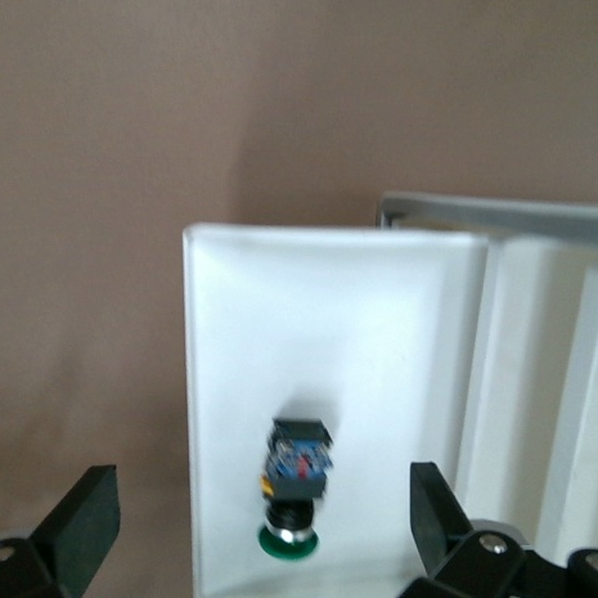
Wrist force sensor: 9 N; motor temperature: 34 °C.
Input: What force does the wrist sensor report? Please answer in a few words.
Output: 9 N
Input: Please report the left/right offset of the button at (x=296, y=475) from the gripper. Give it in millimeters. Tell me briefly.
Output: About 12 mm right.
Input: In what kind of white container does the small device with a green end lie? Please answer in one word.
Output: Bin
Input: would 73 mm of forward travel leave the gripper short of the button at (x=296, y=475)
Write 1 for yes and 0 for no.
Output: 1
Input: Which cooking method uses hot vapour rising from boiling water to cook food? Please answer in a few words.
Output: Steaming
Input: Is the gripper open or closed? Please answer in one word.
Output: Open
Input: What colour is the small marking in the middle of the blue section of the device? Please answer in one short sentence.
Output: The small marking is red.
